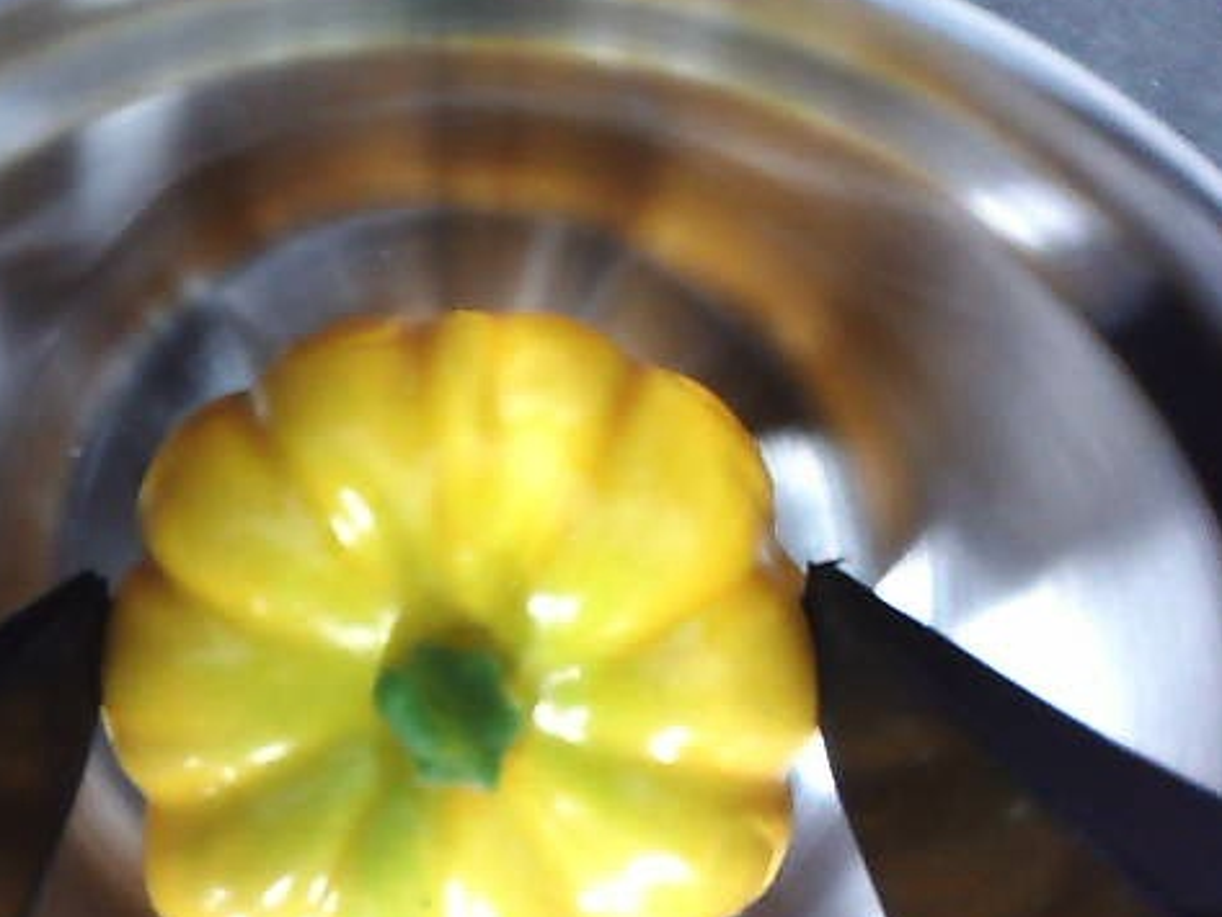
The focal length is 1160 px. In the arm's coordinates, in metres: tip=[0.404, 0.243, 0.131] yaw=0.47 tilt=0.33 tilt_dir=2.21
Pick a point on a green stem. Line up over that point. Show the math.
Green stem: pixel (445, 706)
Where the gripper would land: (461, 609)
Gap right in the image ≈ 0.000 m
Gap up in the image ≈ 0.000 m
Image right, in the arm's axes = (cos(yaw), sin(yaw)) = (cos(0.47), sin(0.47)) = (0.892, 0.453)
Image up, in the arm's axes = (-sin(yaw), cos(yaw)) = (-0.453, 0.892)
Move = gap right × image right + gap up × image up = 0.000 × (0.892, 0.453) + 0.000 × (-0.453, 0.892) = (0.000, 0.000) m
New position = tip + move = (0.404, 0.243) + (0.000, 0.000) = (0.404, 0.243) m
Length of the move = √(0.000² + 0.000²) = 0.000 m
Lined up to begin with (within 0.02 m)? 0.000 < 0.02, so yes
